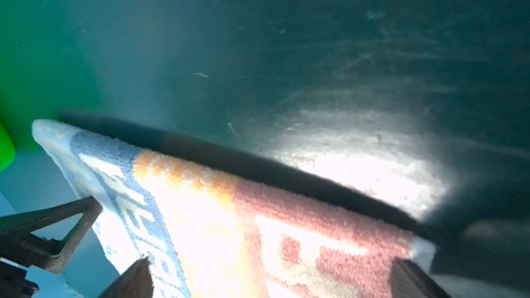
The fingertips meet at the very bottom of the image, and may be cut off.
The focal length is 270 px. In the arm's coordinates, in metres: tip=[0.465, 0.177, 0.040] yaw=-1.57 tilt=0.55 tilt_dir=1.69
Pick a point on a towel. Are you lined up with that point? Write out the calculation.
Towel: at (272, 264)
Spot straight below the gripper: (283, 240)
Offset right in the picture ≈ -0.005 m
Offset up in the picture ≈ -0.019 m
Picture right, in the arm's axes = (cos(yaw), sin(yaw)) = (cos(-1.57), sin(-1.57)) = (0.001, -1.000)
Picture up, in the arm's axes = (-sin(yaw), cos(yaw)) = (1.000, 0.001)
Move = offset right * picture right + offset up * picture up = -0.005 * (0.001, -1.000) + (-0.019) * (1.000, 0.001) = (-0.019, 0.005) m
Goal = tip + move = (0.465, 0.177) + (-0.019, 0.005) = (0.446, 0.182) m
Length of the move = sqrt((-0.019)^2 + 0.005^2) = 0.01965 m
Lined up (within 0.02 m)? 0.01965 < 0.02, so yes
